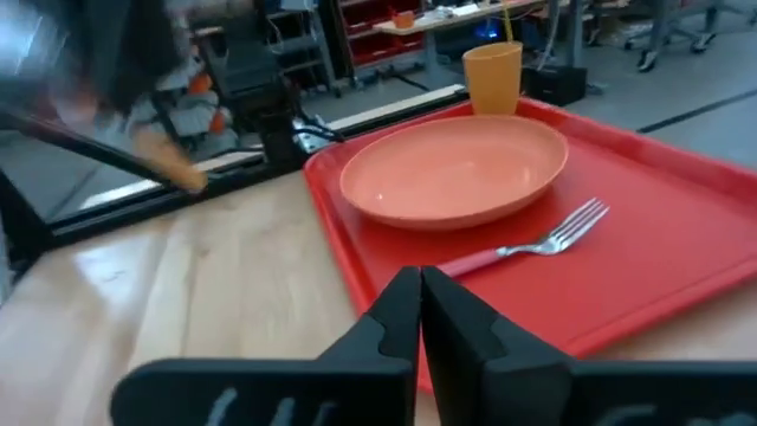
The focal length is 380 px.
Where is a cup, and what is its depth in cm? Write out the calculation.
Pixel: (493, 72)
Edges: (465, 76), (521, 76)
Size in pixels = 521 − 465 = 56 px
Physical size ≈ 7.5 cm
Depth = focal length × physical size ÷ size in pixels = 380 × 7.5 ÷ 56 = 50.9 cm
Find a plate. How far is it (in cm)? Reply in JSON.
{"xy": [455, 178], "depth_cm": 45.0}
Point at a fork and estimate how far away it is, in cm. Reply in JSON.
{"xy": [538, 246], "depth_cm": 32.4}
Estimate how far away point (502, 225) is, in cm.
36.2
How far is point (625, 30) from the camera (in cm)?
363.6
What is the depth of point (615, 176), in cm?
39.0
